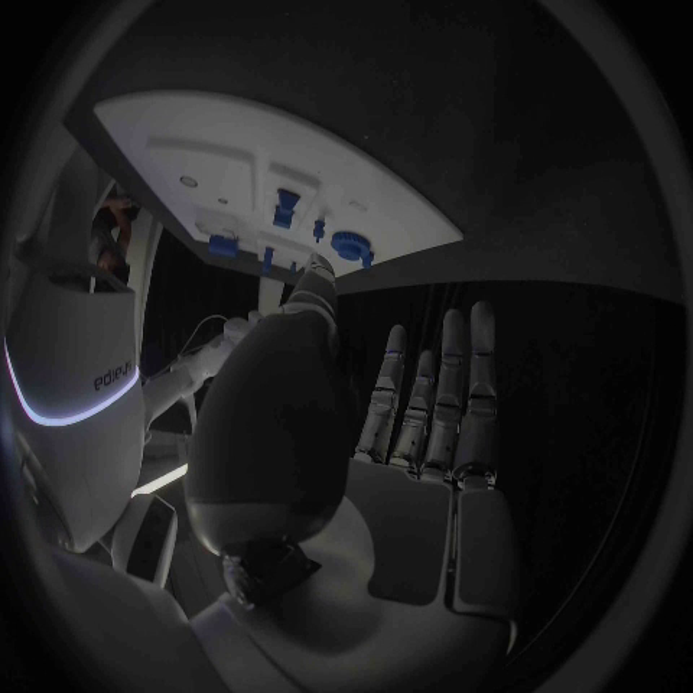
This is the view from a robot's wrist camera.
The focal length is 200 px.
The depth of the board near (x=217, y=152) is 12 centimetres.
The z-distance from the camera to the spot at (x=396, y=134) is 11 centimetres.
In the real scene, the spot at (x=198, y=247) and the board near (x=217, y=152) are separated by 50 centimetres, point to point.
The distance from the camera to the spot at (x=182, y=251) is 113 centimetres.
The estimated depth of the spot at (x=194, y=296) from the camera is 117 centimetres.
The spot at (x=185, y=319) sits 117 centimetres from the camera.
